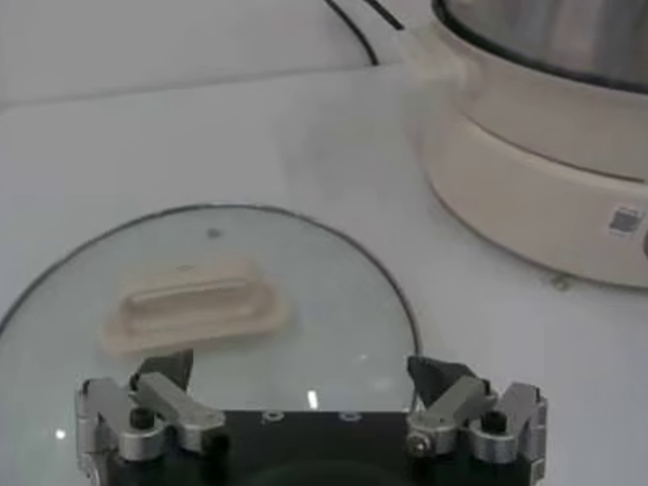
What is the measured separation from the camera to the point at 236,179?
48.4 centimetres

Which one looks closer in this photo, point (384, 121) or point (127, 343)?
point (127, 343)

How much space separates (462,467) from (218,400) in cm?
19.2

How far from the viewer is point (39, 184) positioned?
475 millimetres

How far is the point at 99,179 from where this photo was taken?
18.88 inches

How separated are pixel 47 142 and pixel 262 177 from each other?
238 millimetres

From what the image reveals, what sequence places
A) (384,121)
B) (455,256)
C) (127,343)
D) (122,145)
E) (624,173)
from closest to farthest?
(127,343) → (624,173) → (455,256) → (122,145) → (384,121)

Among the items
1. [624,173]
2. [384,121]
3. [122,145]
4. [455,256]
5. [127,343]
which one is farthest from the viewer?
[384,121]

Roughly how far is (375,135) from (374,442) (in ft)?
1.409

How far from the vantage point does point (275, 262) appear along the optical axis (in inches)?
15.64

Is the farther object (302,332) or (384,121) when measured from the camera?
(384,121)

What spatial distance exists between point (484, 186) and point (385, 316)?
0.118 m

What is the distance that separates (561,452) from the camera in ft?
0.991

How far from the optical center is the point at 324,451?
0.147m

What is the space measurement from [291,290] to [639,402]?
21.9 centimetres

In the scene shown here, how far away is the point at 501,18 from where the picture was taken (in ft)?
1.069

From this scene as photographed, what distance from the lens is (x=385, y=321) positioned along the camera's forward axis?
1.176 feet

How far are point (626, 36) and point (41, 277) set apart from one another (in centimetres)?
39.8

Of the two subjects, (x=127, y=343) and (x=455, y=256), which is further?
(x=455, y=256)

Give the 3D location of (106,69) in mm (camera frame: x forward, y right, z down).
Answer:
(584, -247, -197)

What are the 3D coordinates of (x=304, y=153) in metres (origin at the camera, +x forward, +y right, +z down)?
(0.520, -0.020, -0.086)

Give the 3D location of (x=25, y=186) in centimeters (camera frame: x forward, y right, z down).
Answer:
(47.3, -27.8, -5.3)

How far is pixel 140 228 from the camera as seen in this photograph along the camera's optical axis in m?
0.421
